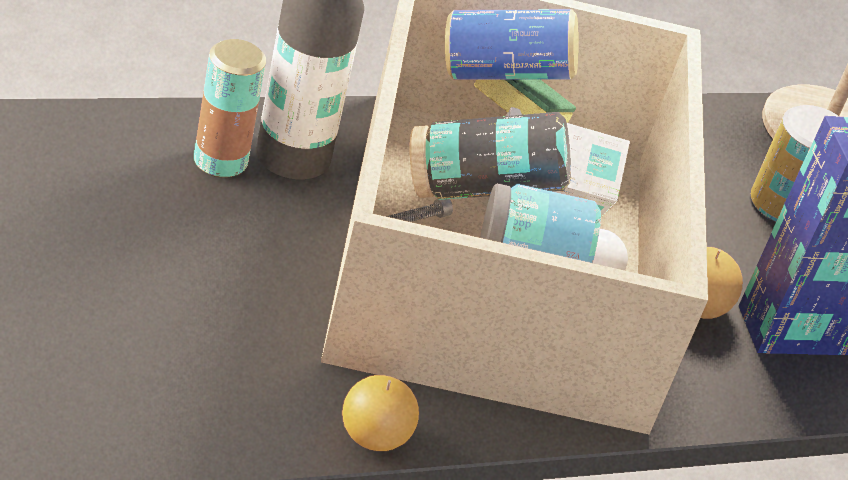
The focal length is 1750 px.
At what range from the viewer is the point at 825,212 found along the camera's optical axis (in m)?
1.550

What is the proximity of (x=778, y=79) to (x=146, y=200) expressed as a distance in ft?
6.365

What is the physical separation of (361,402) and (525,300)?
0.162 metres

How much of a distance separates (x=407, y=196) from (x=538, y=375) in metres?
0.284

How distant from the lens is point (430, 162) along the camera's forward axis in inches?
63.60

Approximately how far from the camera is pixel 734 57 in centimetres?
335.5

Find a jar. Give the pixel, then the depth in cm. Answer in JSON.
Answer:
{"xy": [490, 155], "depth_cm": 160.5}

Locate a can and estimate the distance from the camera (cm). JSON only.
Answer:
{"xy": [511, 44], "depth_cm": 164.5}

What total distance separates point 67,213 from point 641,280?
540 mm

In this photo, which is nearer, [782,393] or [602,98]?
[782,393]

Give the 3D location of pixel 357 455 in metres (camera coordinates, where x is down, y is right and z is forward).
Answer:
(0.182, -0.056, 1.473)

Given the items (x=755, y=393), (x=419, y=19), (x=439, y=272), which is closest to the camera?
(x=439, y=272)

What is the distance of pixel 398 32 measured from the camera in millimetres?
1642

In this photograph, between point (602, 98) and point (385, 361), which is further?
point (602, 98)

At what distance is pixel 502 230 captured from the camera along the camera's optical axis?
1532 millimetres

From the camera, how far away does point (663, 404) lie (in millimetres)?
1593

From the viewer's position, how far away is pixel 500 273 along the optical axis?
4.771ft

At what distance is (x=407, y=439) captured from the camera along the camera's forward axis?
4.814 ft

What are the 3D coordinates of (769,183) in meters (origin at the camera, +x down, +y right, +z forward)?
(-0.058, 0.356, 1.804)
